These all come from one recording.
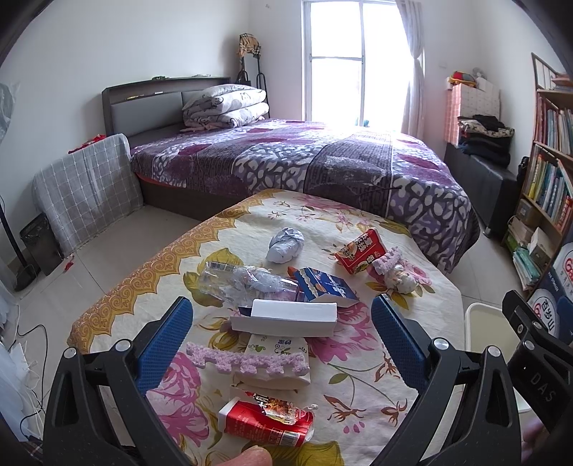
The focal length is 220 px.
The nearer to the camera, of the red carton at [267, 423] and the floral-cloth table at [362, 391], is the red carton.
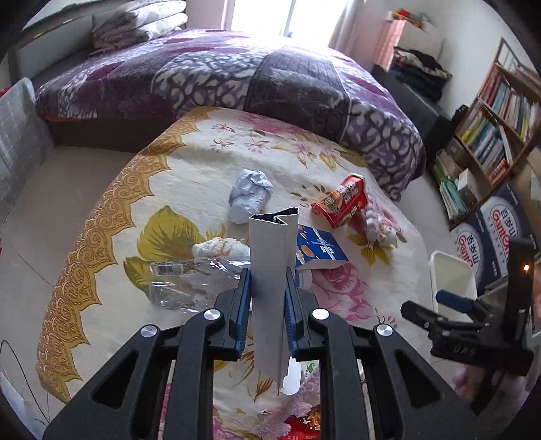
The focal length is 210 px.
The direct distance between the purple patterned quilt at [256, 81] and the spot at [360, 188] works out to 370 millimeters.
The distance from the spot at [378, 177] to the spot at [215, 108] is 492 millimeters.
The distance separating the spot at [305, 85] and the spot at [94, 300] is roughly 608 millimeters.
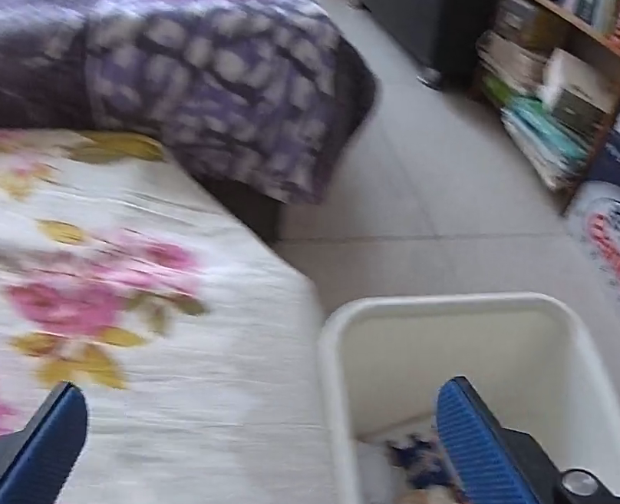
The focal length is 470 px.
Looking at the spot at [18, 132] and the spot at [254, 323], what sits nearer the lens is the spot at [254, 323].
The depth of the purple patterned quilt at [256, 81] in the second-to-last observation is 429 millimeters.
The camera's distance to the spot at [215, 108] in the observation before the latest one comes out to 461 millimeters.
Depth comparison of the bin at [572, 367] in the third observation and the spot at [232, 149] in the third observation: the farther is the spot at [232, 149] in the third observation.
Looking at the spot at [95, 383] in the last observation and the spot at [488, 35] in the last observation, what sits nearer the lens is the spot at [95, 383] in the last observation.
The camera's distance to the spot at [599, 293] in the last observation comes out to 755 millimeters.
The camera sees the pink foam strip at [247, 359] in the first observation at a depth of 210 millimeters.
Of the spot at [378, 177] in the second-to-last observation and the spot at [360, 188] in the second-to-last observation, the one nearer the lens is the spot at [360, 188] in the second-to-last observation.
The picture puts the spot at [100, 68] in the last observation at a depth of 456 millimeters.
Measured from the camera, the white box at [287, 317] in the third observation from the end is 244 millimeters away.
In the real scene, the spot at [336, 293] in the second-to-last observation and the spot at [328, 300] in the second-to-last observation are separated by 16 millimeters, point to point.
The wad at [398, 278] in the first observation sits 330 millimeters from the camera.
